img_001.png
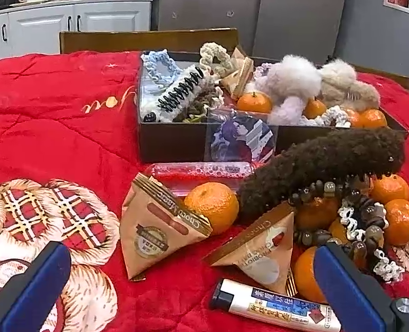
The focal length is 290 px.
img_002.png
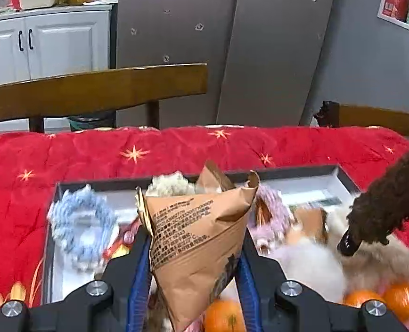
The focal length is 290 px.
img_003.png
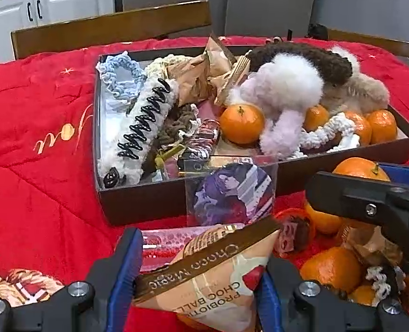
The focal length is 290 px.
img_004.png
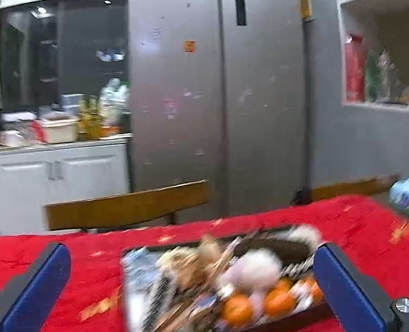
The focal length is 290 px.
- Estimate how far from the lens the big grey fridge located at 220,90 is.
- 132.0 cm
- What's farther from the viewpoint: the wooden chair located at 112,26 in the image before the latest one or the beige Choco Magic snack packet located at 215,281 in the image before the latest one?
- the wooden chair
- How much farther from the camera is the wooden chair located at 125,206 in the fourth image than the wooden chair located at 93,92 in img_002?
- 24.3 cm
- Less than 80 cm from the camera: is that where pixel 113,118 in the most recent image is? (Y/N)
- N
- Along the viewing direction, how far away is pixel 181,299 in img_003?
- 8.9 cm
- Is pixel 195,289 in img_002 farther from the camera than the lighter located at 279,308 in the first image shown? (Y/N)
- N
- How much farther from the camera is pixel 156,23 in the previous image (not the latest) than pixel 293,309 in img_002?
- 57.5 cm
